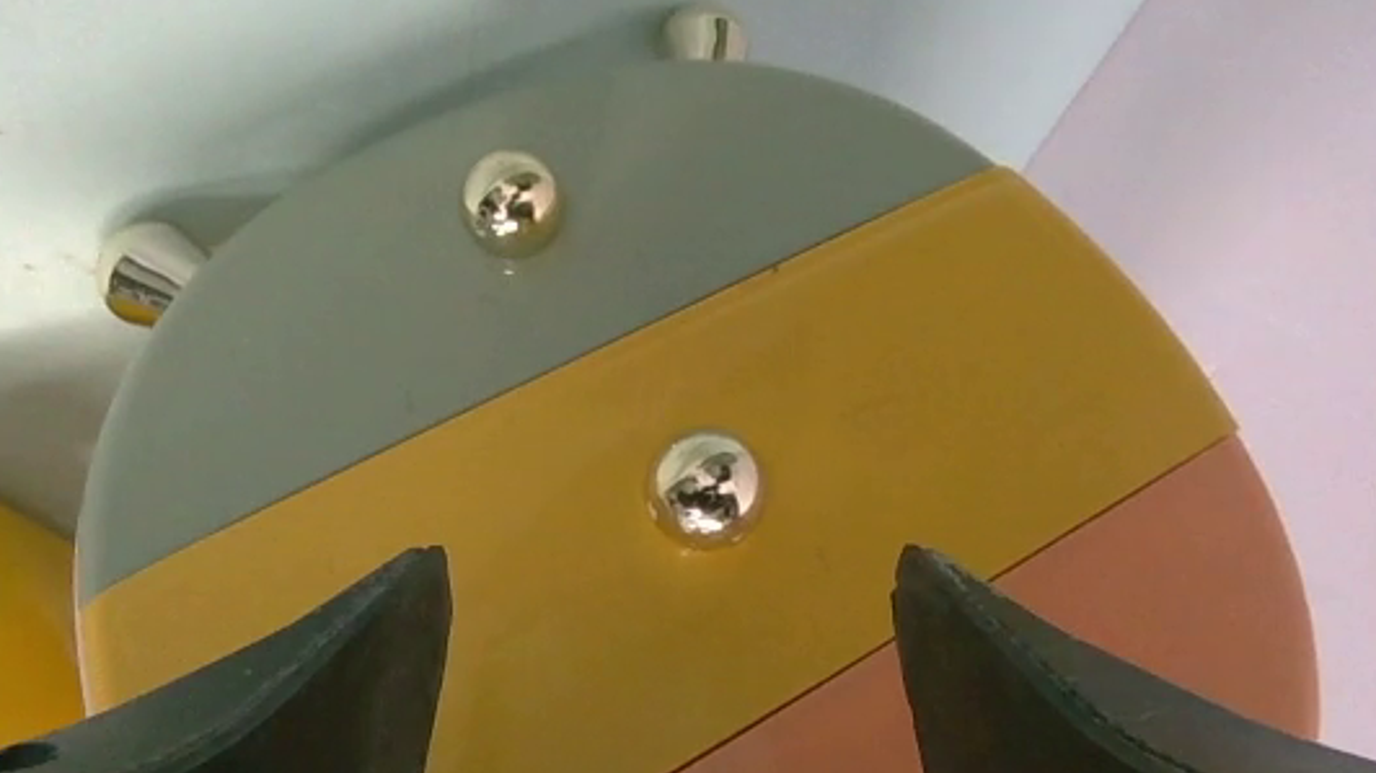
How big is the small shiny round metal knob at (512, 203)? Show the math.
Real span ≈ 2.3 cm
Endpoints: (512, 151), (512, 257)
Span in the image = 257 - 151 = 106 px
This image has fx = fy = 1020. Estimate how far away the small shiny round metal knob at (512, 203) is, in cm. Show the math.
Distance from the camera = focal length · real span / span in the image = 1020 · 2.3 / 106 = 22.1 cm
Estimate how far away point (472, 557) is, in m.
0.18
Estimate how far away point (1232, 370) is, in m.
0.43
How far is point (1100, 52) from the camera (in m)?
0.43
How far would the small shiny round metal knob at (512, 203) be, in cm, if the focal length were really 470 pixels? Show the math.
Distance from the camera = focal length · real span / span in the image = 470 · 2.3 / 106 = 10.2 cm
